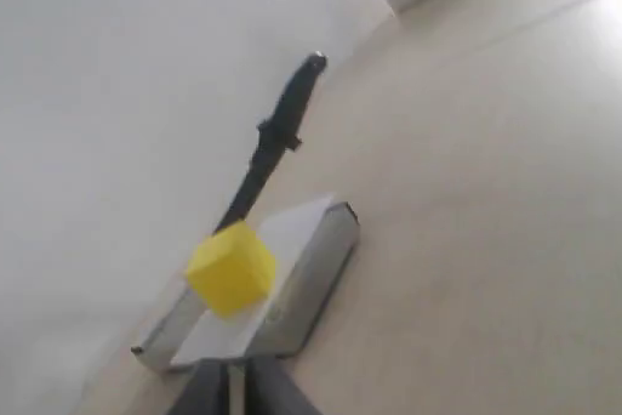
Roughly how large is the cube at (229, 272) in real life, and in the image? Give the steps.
Real size ≈ 8.4 cm
Edges: (199, 294), (266, 246)
Size in the image = √((266 − 199)² + (294 − 246)²) = 82 px
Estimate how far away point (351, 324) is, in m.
0.501
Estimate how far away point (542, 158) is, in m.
0.511
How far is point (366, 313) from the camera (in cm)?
49.8
